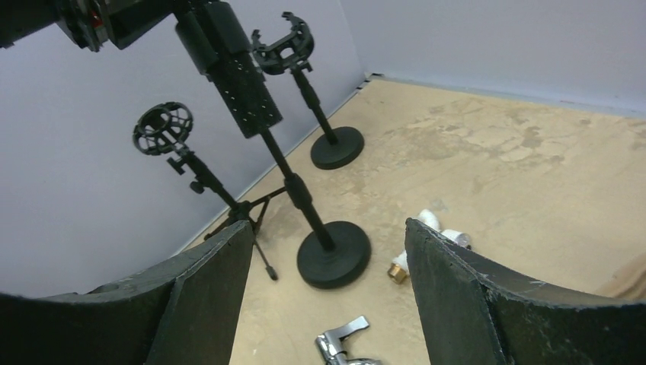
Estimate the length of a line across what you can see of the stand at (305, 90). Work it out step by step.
Actual span ≈ 23.6 cm
Opposite edges: (280, 40), (343, 165)
Apparent span = √((343 − 280)² + (165 − 40)²) = 140 px
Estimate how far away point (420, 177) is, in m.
0.520
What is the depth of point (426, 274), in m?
0.118
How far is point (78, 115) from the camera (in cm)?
51.7
